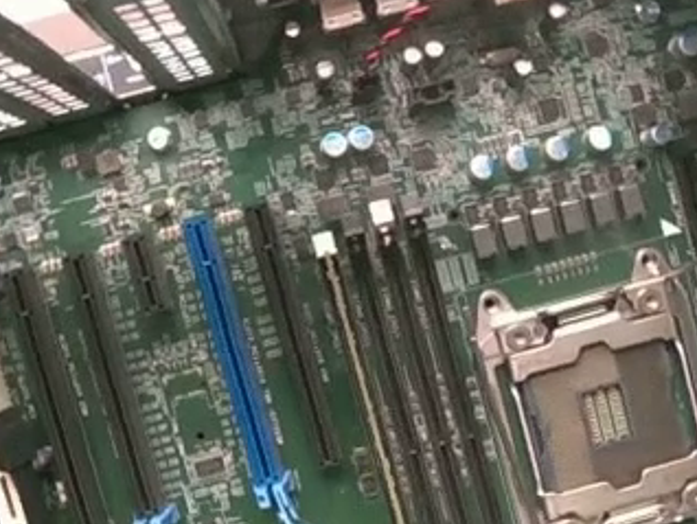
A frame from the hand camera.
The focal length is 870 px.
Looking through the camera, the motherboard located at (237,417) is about 29 centimetres away.
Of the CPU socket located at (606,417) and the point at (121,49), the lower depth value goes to the point at (121,49).
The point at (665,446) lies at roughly 29 centimetres from the camera.
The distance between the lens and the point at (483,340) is 29 centimetres.
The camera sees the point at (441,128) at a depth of 30 centimetres.
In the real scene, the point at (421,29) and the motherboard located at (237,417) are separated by 14 centimetres, point to point.
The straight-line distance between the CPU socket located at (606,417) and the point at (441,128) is 11 centimetres.
